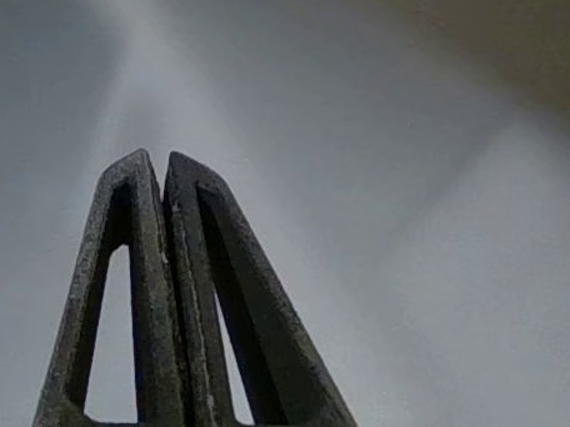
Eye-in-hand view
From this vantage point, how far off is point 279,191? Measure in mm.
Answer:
759 millimeters
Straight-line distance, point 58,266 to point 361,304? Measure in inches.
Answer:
14.6 inches
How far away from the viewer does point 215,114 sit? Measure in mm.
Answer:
688 millimeters
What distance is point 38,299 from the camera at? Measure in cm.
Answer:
61.8 centimeters
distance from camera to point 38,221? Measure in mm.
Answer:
607 millimeters
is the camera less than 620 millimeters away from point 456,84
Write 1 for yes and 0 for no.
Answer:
0
